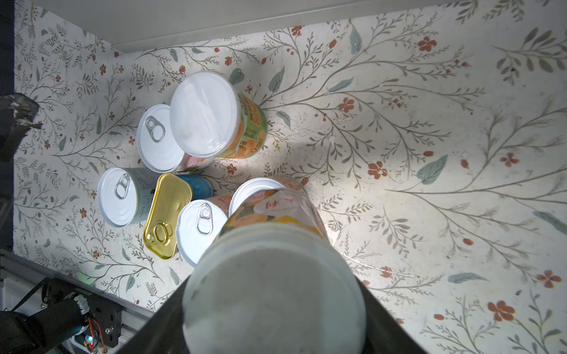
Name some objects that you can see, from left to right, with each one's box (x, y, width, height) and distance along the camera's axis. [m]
1. pull-tab tin can: [97, 167, 62, 61], 0.256 m
2. pull-tab tin can: [136, 104, 77, 70], 0.237 m
3. gold rectangular tin: [143, 173, 50, 86], 0.247 m
4. pull-tab tin can: [176, 195, 56, 72], 0.222 m

